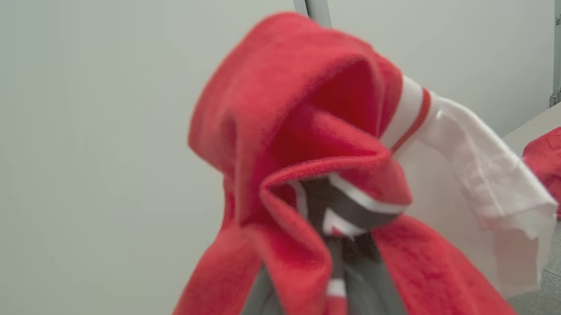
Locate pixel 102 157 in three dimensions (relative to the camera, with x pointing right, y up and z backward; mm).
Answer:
(-256, -1, -573)

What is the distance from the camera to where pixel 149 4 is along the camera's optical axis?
0.578 metres

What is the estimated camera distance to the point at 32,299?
54.8cm

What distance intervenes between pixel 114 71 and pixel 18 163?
0.175 metres

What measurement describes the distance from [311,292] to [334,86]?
0.135 ft

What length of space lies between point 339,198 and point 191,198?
602 mm

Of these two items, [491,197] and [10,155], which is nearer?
[491,197]

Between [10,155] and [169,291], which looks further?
[169,291]

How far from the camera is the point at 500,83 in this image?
112.1 cm

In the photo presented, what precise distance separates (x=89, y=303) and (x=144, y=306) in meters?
0.083

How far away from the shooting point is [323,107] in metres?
0.077

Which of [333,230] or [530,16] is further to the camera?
[530,16]

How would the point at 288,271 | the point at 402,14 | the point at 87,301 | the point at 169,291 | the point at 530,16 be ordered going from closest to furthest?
1. the point at 288,271
2. the point at 87,301
3. the point at 169,291
4. the point at 402,14
5. the point at 530,16

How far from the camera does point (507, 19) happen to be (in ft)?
3.578

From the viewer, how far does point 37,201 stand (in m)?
0.538

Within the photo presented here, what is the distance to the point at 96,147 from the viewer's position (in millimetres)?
567

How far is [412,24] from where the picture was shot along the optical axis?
34.27 inches

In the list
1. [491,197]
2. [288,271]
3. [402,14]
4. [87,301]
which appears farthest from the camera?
[402,14]

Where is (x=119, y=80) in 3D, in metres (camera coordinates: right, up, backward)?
(-0.229, 0.111, -0.571)

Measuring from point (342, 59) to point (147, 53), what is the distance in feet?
1.867

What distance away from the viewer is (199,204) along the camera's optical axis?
25.88 inches

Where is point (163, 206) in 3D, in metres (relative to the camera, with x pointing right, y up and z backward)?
(-0.188, -0.081, -0.627)

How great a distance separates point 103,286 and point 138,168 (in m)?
0.191
